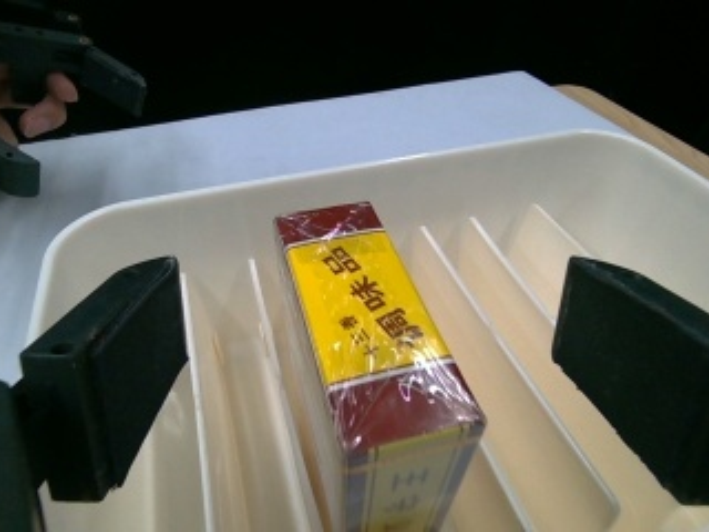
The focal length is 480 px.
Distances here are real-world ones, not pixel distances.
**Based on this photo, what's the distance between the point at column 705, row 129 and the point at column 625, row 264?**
117.3 centimeters

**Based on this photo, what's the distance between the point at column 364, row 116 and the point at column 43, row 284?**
31.8 centimeters

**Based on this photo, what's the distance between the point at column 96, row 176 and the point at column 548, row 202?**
30.2 centimeters

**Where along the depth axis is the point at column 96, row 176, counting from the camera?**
34.0 centimeters

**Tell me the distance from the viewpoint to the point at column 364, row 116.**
41.0 centimeters

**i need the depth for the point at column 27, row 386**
6.1 centimeters

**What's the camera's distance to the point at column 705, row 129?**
112.7 centimeters

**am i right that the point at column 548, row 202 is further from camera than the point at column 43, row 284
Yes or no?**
yes

